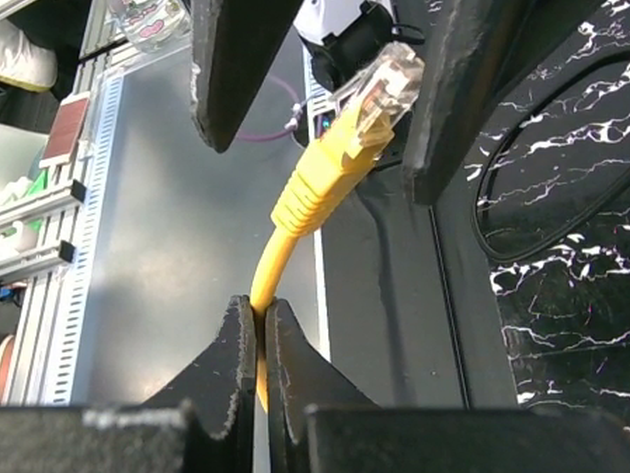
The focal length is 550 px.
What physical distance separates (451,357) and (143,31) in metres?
0.704

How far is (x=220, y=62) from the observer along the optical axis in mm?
113

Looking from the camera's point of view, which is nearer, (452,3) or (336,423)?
(336,423)

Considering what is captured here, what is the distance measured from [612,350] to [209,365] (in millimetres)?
453

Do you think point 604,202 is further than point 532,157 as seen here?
No

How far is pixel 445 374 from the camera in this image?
0.501 metres

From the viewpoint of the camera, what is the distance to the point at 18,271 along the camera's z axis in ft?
2.549

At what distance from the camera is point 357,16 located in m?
0.533

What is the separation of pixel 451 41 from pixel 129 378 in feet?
2.054

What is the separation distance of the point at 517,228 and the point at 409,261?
10.6 centimetres

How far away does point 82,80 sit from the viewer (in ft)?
3.226

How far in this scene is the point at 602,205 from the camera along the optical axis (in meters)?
0.510

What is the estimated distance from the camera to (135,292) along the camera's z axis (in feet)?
2.270

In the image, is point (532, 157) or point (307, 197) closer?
point (307, 197)

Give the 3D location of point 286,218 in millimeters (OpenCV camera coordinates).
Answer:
(-6, -4, 118)

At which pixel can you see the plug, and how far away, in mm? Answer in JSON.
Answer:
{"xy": [376, 93], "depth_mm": 101}

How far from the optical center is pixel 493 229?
548 millimetres

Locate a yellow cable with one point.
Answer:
(282,247)

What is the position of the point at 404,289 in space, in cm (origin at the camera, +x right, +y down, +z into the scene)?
(8.8, 5.3, 55.2)
